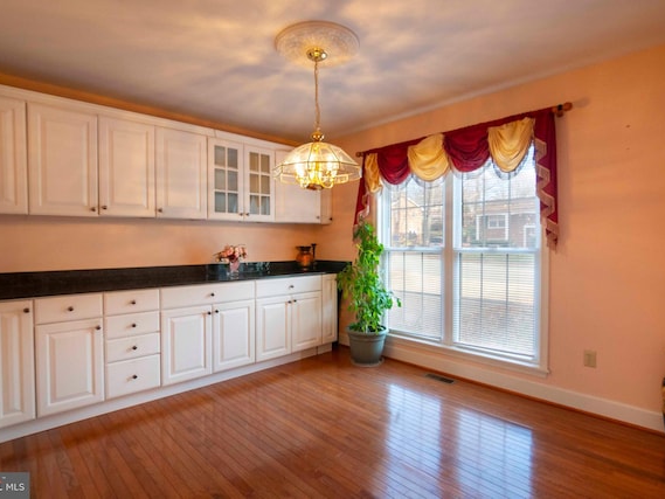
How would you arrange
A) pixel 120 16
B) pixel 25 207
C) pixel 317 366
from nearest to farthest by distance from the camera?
pixel 120 16 → pixel 25 207 → pixel 317 366

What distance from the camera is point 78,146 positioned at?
2.74 meters

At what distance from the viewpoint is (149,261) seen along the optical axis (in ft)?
11.1

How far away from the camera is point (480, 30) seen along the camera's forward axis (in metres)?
2.24

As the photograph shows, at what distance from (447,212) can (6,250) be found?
365cm

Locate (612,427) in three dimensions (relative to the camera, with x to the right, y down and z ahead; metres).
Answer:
(1.90, 1.21, 2.53)

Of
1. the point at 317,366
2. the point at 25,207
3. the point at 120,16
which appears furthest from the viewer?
the point at 317,366

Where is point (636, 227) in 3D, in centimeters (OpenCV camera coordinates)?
(205, -15, 253)

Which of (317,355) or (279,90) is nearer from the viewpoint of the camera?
(279,90)

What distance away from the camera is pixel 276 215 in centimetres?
412

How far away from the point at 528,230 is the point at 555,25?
4.78ft

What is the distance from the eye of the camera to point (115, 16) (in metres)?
2.03

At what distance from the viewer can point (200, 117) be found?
369cm

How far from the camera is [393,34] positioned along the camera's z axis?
226 centimetres

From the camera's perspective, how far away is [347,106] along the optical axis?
11.5 ft

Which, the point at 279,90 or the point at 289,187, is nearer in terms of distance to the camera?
the point at 279,90

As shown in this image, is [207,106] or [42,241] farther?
[207,106]

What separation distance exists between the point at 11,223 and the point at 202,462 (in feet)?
7.49

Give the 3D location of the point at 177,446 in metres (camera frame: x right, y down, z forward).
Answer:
(-0.97, 1.23, 2.25)

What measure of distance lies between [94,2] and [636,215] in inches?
140

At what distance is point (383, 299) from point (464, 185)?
1.36 m

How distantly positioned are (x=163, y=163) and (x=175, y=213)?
451mm

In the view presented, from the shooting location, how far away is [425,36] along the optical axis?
90.3 inches
